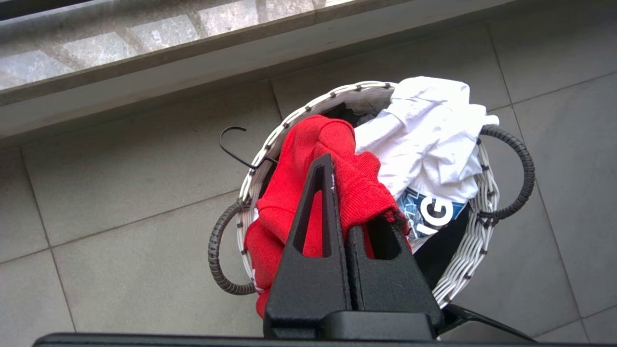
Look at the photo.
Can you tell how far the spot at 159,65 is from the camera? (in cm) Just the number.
51.2
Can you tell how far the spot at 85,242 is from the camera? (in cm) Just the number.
71.7
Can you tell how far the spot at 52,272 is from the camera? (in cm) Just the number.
70.8
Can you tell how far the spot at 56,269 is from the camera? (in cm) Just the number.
70.9
